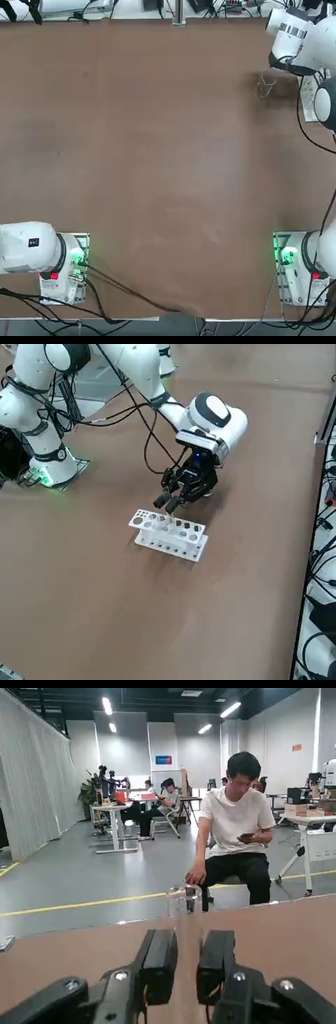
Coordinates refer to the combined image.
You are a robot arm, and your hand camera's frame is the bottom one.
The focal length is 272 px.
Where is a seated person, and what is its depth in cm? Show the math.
Location: (234, 827)
Opposite edges: (197, 825), (273, 830)
Size in pixels = sqrt((273 - 197)^2 + (830 - 825)^2) = 76 px
Physical size: about 47.9 cm
Distance = focal length * physical size / size in pixels = 272 * 47.9 / 76 = 171.4 cm
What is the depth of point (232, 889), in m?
2.73
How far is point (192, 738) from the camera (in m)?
6.49
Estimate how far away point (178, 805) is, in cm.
511.0
